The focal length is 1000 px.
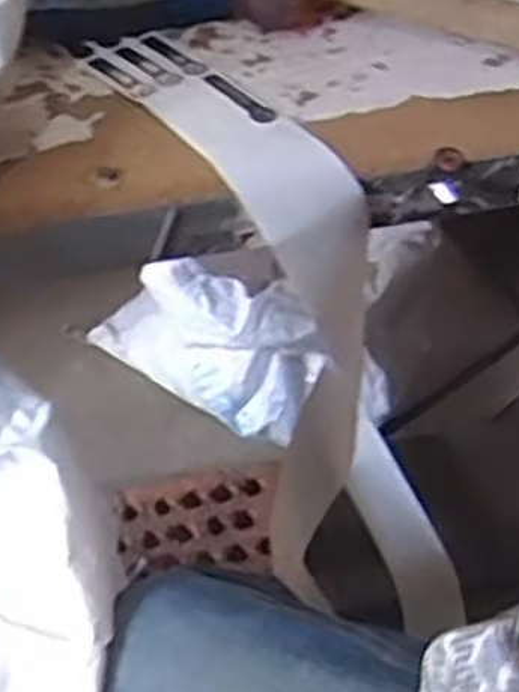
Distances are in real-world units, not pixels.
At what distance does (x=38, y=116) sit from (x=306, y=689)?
32.1 cm

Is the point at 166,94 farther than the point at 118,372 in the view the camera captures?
No

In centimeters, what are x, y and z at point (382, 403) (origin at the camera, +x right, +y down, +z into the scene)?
(14.6, 6.6, 119.0)

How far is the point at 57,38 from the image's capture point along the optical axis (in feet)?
1.91

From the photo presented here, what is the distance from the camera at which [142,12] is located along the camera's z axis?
599 millimetres

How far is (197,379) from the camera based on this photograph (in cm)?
123.0

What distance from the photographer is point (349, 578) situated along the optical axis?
970mm

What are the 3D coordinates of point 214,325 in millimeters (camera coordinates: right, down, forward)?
(-48, -23, 1083)

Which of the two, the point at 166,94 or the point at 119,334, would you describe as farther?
the point at 119,334

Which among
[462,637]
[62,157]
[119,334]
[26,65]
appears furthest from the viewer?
[119,334]

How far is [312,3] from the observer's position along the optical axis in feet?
2.05

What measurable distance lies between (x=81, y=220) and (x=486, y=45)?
272 mm

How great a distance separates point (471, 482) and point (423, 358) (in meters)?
0.17

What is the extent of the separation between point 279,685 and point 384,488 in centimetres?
54.0

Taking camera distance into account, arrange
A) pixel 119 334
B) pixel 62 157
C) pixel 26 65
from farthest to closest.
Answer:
pixel 119 334 → pixel 26 65 → pixel 62 157

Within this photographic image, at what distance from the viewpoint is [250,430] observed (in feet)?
3.93

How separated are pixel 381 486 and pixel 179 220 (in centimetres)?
57.1

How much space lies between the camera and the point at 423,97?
0.56 m

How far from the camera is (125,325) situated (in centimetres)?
132.1

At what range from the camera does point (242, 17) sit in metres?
0.61

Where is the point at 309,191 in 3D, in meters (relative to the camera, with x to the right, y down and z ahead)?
(0.026, -0.081, 0.518)

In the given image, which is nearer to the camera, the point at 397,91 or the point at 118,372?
the point at 397,91

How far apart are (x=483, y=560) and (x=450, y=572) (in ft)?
0.14
